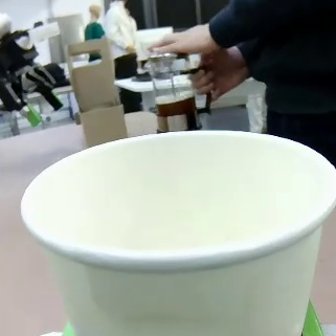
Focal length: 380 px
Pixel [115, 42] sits 169.3 inches from the camera.
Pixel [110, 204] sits 5.0 inches from the camera.
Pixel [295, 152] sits 4.3 inches from the camera.
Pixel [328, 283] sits 11.5 inches from the camera.
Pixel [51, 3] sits 232.2 inches from the camera.
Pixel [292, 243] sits 2.7 inches from the camera.
